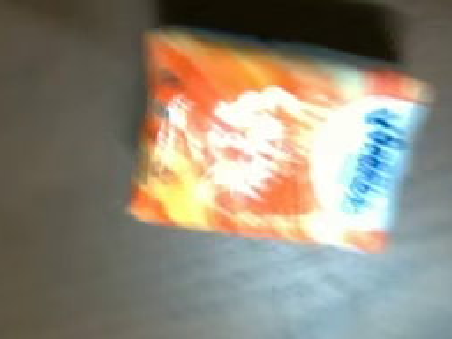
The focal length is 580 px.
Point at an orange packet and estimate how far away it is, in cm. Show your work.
Location: (281, 128)
Edge pixels: (265, 236), (290, 52)
Span in the image = √((290 − 265)² + (236 − 52)²) = 186 px
Real span ≈ 5.1 cm
Depth = focal length × real span / span in the image = 580 × 5.1 / 186 = 15.9 cm
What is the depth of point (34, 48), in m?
0.172
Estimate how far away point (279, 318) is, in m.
0.212
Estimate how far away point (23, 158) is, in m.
0.187
